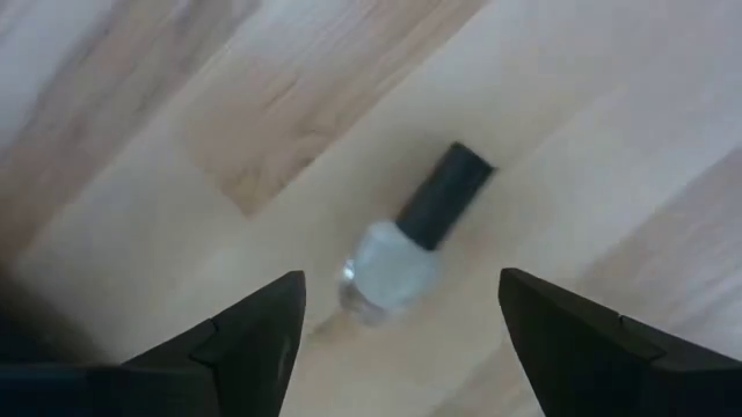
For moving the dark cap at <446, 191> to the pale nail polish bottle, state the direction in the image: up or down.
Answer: Down
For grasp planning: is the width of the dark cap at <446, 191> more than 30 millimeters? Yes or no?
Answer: No
